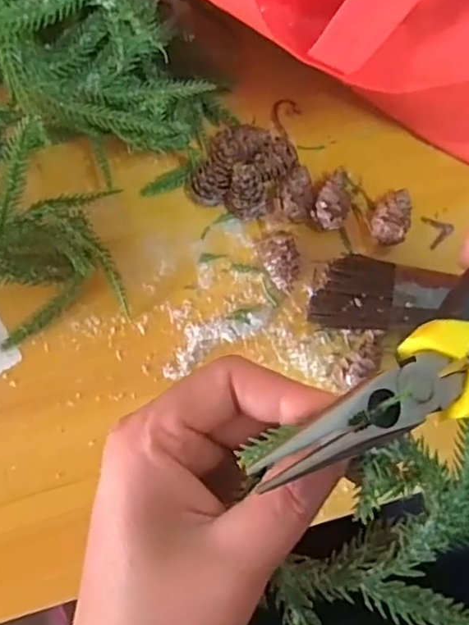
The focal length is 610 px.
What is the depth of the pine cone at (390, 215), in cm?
36.9
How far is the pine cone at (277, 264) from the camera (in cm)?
35.9
